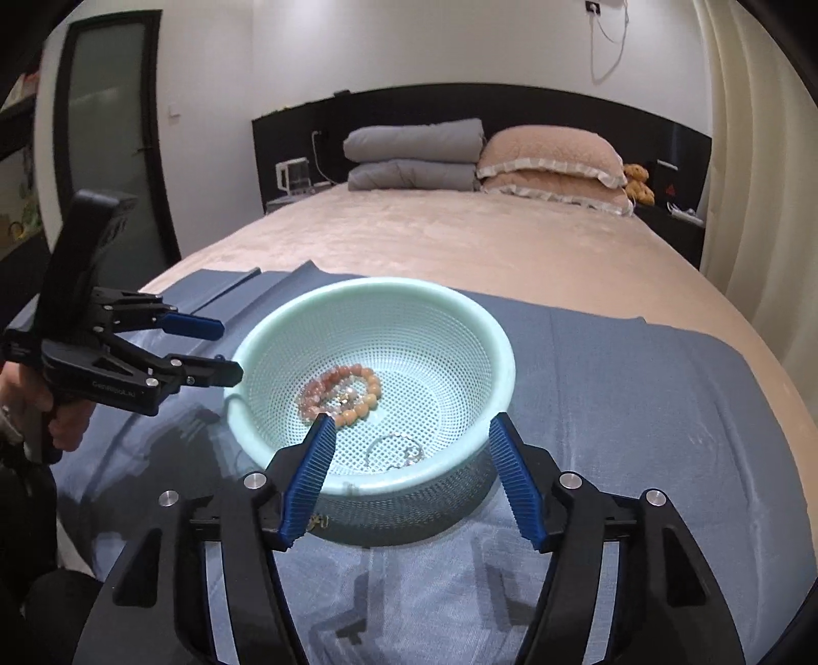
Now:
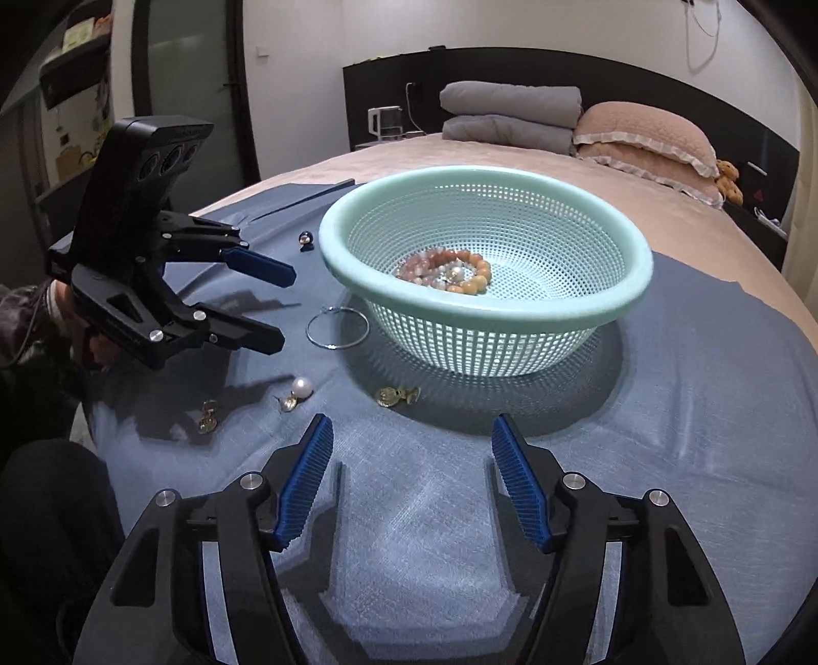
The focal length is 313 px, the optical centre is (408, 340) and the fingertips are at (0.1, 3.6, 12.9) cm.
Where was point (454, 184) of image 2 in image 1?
[342, 301]
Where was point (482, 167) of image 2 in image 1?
[366, 278]
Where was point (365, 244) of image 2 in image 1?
[270, 375]
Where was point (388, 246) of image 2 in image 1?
[291, 373]
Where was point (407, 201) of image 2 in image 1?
[302, 326]
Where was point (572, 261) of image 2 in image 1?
[454, 363]
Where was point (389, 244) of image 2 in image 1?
[292, 368]
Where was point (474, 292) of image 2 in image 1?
[365, 412]
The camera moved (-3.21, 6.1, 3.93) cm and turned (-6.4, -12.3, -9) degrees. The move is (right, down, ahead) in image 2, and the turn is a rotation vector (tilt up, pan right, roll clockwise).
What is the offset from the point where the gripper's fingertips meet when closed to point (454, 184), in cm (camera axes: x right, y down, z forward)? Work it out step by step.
In image 1: (342, 301)
Lens distortion: too large to triangulate
Depth ≈ 23.6 cm
Right of the camera ≈ 3.8 cm
Down from the camera ≈ -13.0 cm
From the fingertips = (right, down, depth) - fingertips = (3.8, -13.0, 23.6) - (0.1, 3.6, 12.9) = (3.7, -16.6, 10.7) cm
Between the fingers? no
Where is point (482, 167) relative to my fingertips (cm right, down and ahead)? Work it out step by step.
In image 1: (366, 278)
Lens distortion: too large to triangulate
Depth ≈ 23.1 cm
Right of the camera ≈ 6.2 cm
Down from the camera ≈ -14.7 cm
From the fingertips = (right, down, depth) - fingertips = (6.2, -14.7, 23.1) - (0.1, 3.6, 12.9) = (6.1, -18.3, 10.2) cm
Between the fingers? no
